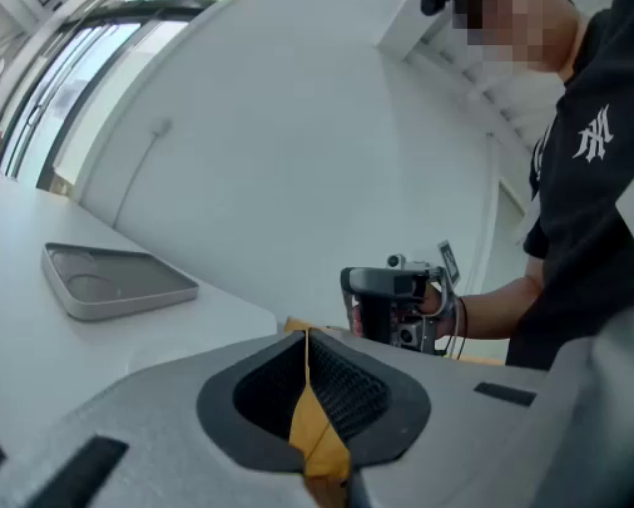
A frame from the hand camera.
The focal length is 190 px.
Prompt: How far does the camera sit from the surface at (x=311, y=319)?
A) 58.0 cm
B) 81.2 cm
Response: B) 81.2 cm

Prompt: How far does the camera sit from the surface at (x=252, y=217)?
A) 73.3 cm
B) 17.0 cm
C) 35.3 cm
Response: A) 73.3 cm

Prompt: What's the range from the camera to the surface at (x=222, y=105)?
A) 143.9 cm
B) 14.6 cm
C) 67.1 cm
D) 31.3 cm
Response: C) 67.1 cm

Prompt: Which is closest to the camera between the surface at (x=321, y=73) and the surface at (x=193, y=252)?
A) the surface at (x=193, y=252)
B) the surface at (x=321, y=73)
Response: A) the surface at (x=193, y=252)

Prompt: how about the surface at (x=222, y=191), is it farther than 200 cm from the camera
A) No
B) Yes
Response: A) No

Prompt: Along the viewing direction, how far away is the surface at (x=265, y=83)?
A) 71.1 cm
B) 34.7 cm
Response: A) 71.1 cm

